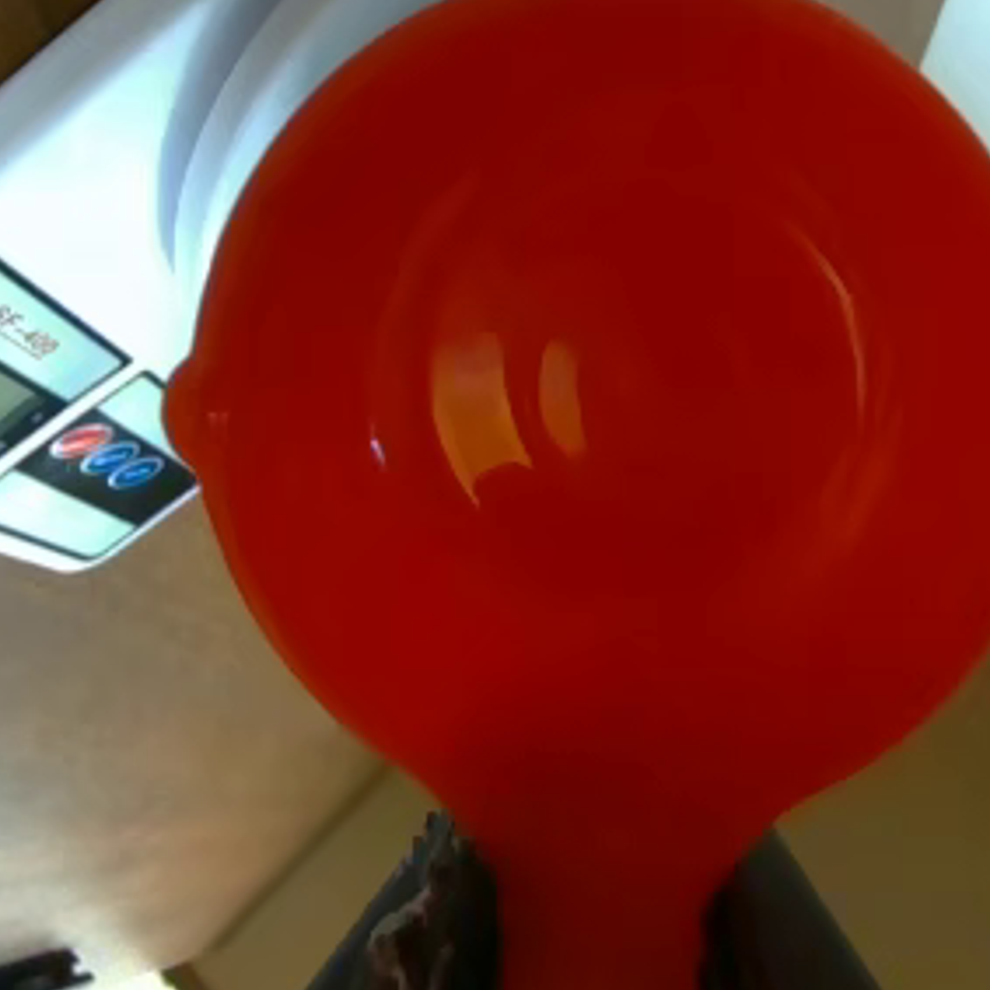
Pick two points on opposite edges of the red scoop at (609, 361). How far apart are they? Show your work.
True span: about 6.7 cm
Edge pixels: (424, 16), (834, 780)
Span in pixels = sqrt((834 - 424)^2 + (780 - 16)^2) = 867 px
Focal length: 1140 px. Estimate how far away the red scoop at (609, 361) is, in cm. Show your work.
Distance = focal length * true span / span in pixels = 1140 * 6.7 / 867 = 8.8 cm
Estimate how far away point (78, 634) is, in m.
0.386
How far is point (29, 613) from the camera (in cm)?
35.3
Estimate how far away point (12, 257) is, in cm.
21.4
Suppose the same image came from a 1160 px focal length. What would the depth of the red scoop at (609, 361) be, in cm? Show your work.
Distance = focal length * true span / span in pixels = 1160 * 6.7 / 867 = 9.0 cm
